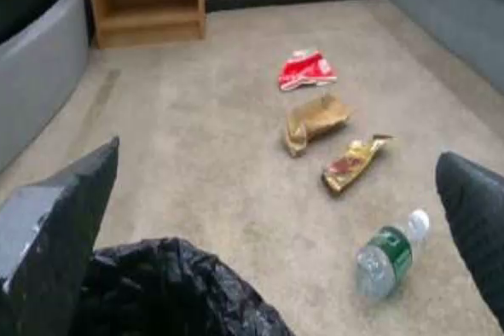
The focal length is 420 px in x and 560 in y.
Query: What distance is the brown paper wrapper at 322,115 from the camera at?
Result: approx. 95.1 centimeters
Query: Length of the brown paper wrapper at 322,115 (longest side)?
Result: approx. 16.2 centimeters
